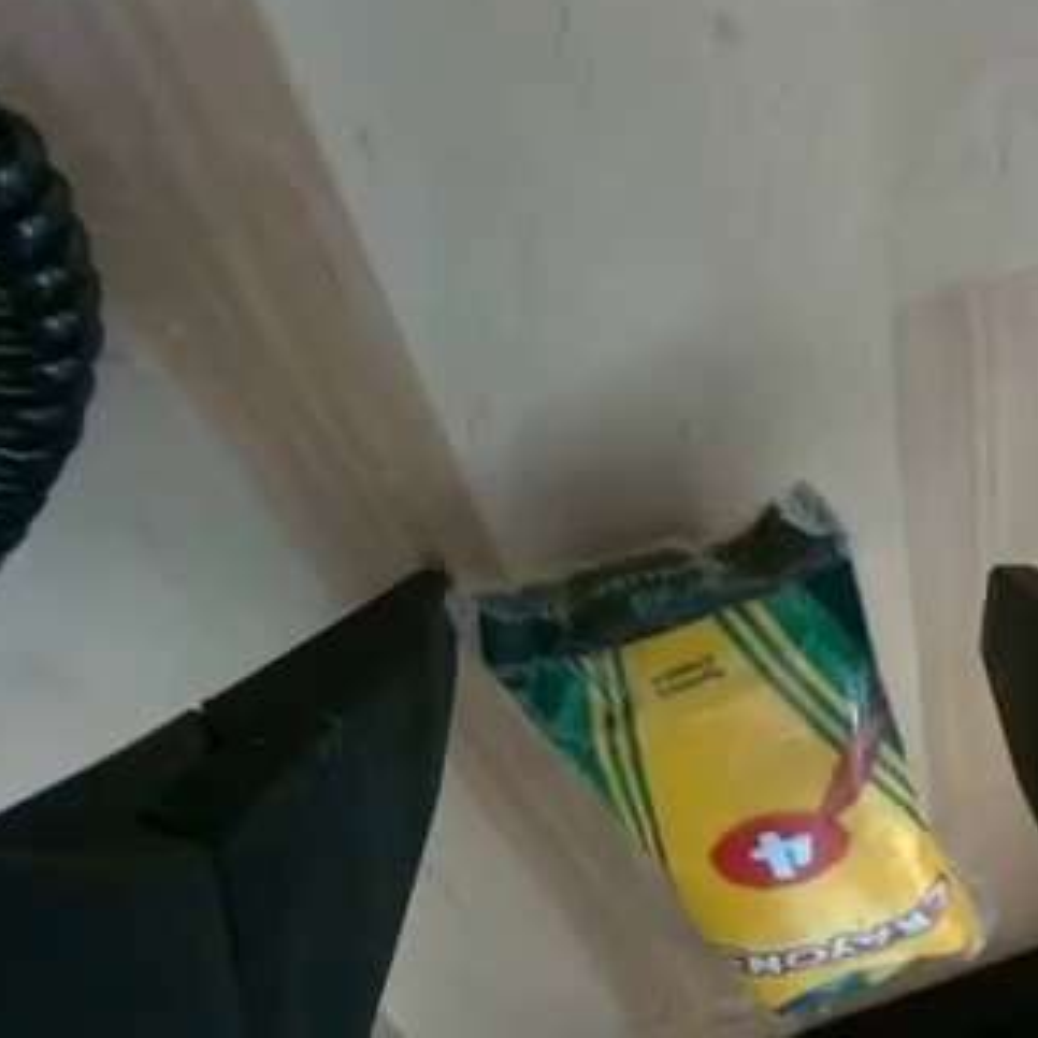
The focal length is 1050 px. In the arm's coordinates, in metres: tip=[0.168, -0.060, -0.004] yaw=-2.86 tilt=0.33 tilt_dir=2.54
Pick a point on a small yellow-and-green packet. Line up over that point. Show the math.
Small yellow-and-green packet: pixel (749, 765)
Spot straight below the gripper: (749, 628)
Offset right in the image ≈ -0.004 m
Offset up in the image ≈ -0.006 m
Image right, in the arm's axes = (cos(yaw), sin(yaw)) = (cos(-2.86), sin(-2.86)) = (-0.961, -0.278)
Image up, in the arm's axes = (-sin(yaw), cos(yaw)) = (0.278, -0.961)
Move = offset right × image right + offset up × image up = -0.004 × (-0.961, -0.278) + (-0.006) × (0.278, -0.961) = (0.002, 0.007) m
Target = tip + move = (0.168, -0.060) + (0.002, 0.007) = (0.170, -0.053) m
Distance to move = √(0.002² + 0.007²) = 0.007 m
Lined up already (within 0.02 m)? 0.007 < 0.02, so yes
